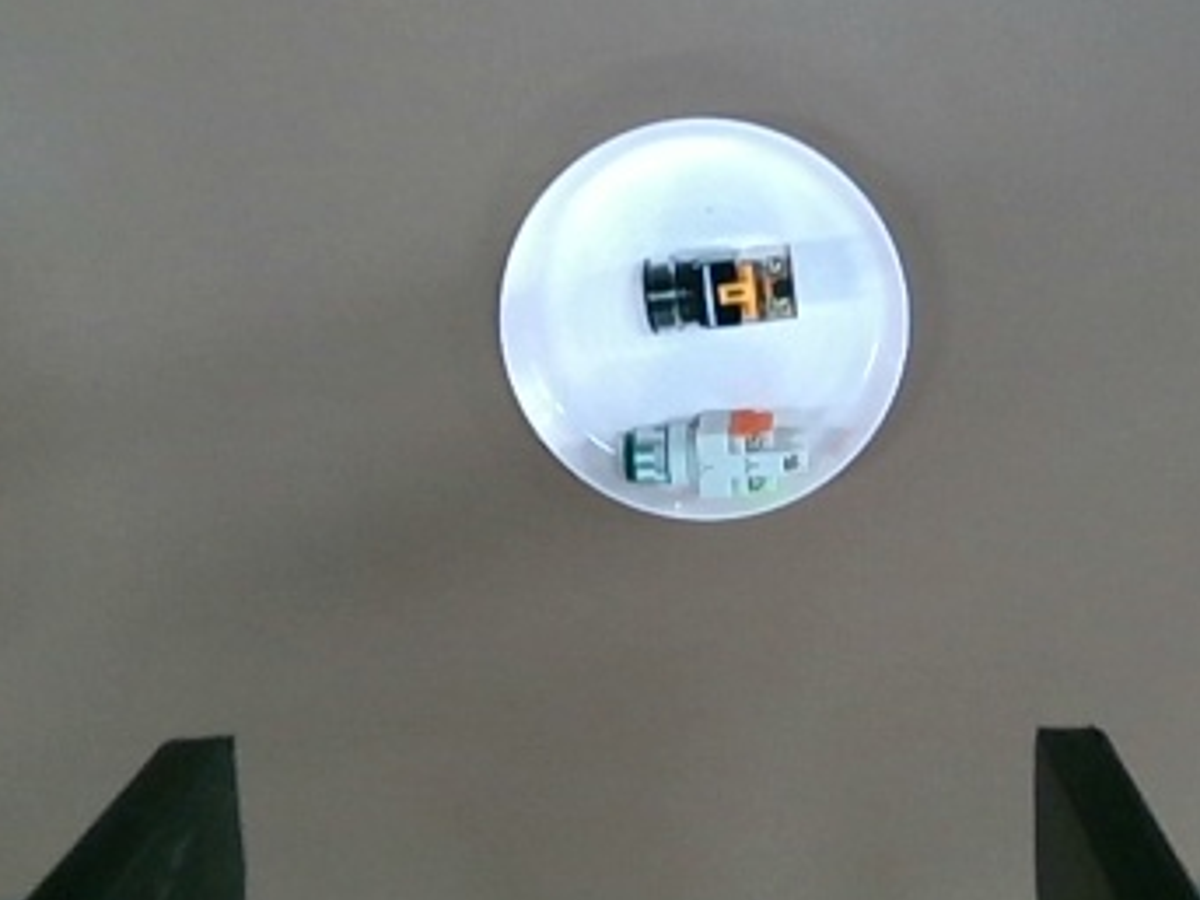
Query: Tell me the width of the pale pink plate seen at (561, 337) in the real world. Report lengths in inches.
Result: about 7.4 inches
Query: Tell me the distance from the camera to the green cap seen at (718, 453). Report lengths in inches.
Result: about 23.8 inches
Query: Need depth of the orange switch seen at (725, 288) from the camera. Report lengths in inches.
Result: about 23.3 inches
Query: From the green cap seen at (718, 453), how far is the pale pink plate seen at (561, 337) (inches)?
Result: about 3.6 inches
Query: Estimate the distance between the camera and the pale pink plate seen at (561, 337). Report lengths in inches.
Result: about 24.8 inches
